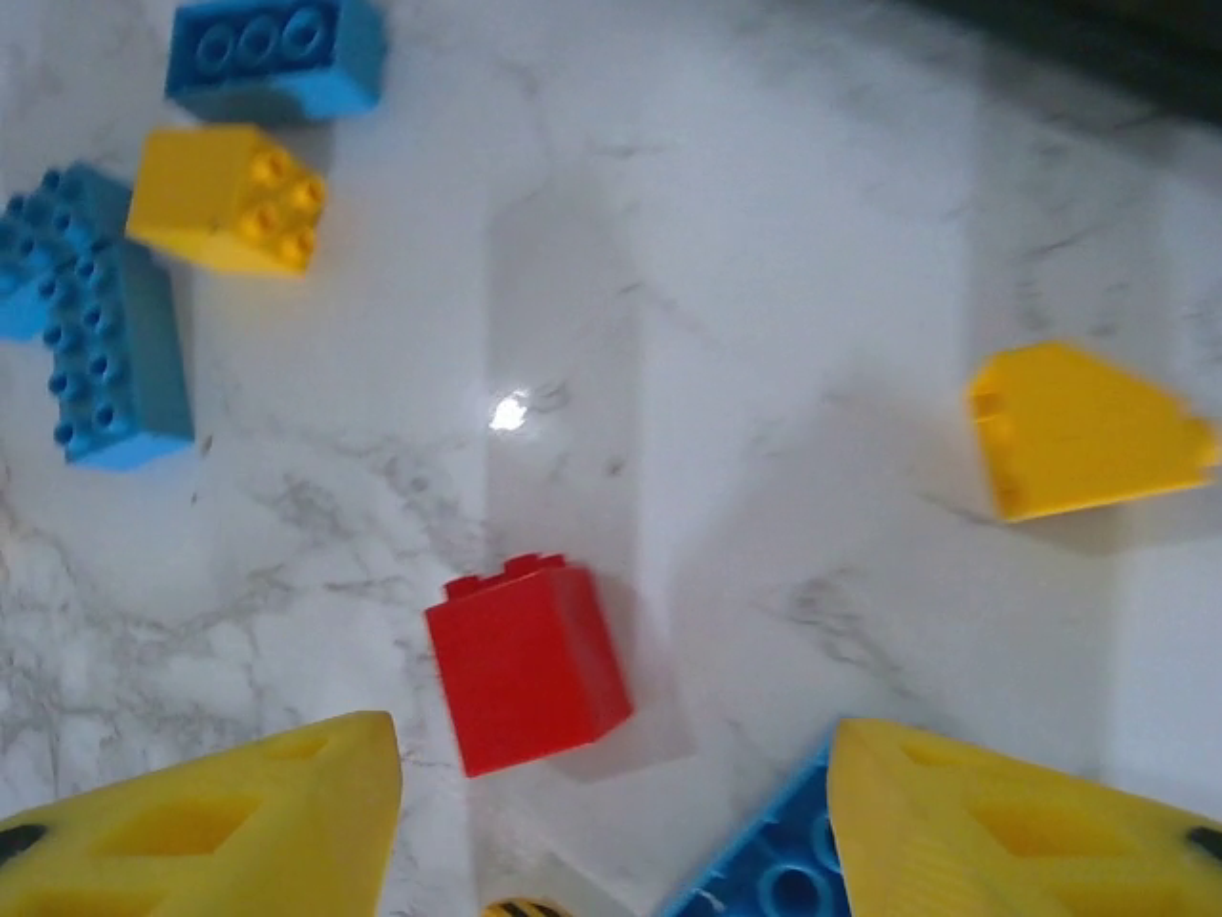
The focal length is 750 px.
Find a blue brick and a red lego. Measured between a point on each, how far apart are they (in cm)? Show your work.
Blue brick: pixel (264, 62), depth ≈ 22.0 cm
Red lego: pixel (531, 682), depth ≈ 16.1 cm
Gap across the image ≈ 18.6 cm
Depth gap = 22.0 − 16.1 = 5.9 cm
Distance = √(gap across the image² + depth gap²) = √(18.6² + 5.9²) = 19.5 cm
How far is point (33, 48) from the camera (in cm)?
28.5
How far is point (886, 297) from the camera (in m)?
0.179
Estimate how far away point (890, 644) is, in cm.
17.0
